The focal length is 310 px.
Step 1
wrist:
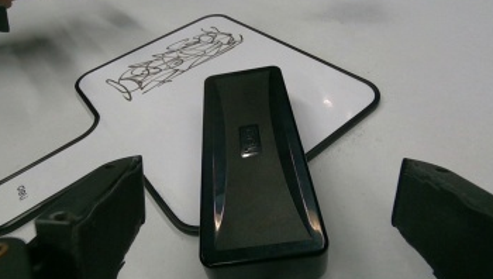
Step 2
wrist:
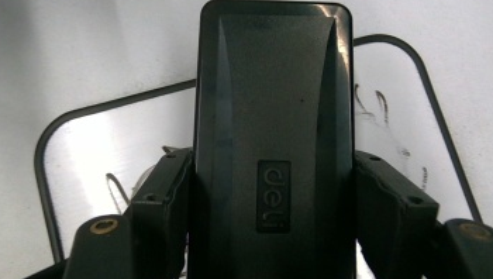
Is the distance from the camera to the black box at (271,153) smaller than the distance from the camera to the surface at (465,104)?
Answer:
yes
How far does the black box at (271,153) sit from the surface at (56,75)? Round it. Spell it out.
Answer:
ten centimetres
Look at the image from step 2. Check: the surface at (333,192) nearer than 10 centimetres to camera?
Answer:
yes
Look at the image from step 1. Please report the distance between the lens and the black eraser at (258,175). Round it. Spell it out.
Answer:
fourteen centimetres
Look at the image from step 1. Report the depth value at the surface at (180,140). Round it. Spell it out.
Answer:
twenty centimetres
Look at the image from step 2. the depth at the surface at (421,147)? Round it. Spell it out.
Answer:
thirteen centimetres
